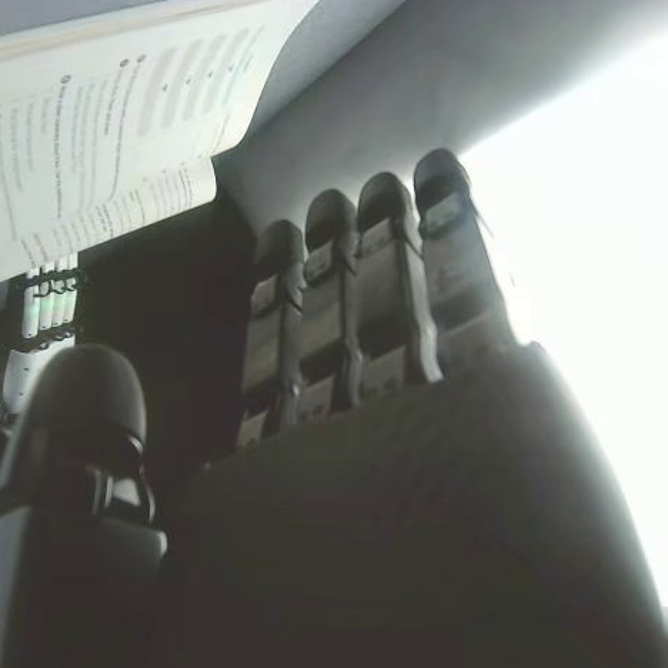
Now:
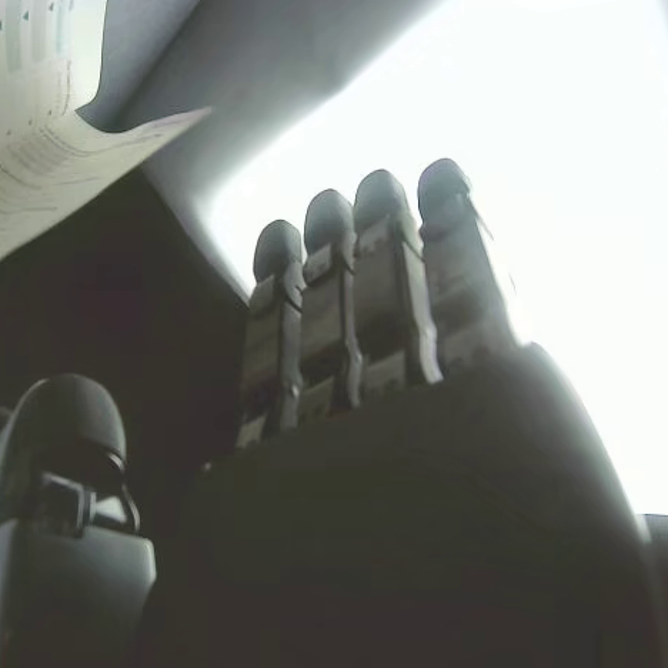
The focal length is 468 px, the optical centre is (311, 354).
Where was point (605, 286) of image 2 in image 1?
out of view
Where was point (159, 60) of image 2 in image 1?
[282, 114]
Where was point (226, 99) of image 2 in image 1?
[340, 154]
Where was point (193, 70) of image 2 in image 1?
[313, 126]
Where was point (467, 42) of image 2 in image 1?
[593, 127]
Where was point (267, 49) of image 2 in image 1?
[389, 114]
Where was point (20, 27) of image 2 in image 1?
[202, 84]
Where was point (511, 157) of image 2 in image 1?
[624, 239]
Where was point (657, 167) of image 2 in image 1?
out of view
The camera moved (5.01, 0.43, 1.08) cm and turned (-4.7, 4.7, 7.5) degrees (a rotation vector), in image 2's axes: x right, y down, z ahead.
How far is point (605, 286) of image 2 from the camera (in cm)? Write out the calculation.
In image 1: out of view, so can't triangulate
Depth ≈ 45.2 cm
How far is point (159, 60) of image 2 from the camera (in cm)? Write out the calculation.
In image 1: (282, 114)
Lens distortion: small
Without the rotation = (282, 114) rotated by (4.7, -4.7, -7.5) degrees = (205, 69)
Parallax in x = 205 − 159 = 46 px
Pixels from centre = 205 − 311 = -106 px
Depth = (focal length × move right − pixels from centre × move ahead) / parallax = (468 × 5.01 − (-106) × 1.08) / 46 = (2344.68 − (-114.48)) / 46 = 2459.16 / 46 = 53.5 cm
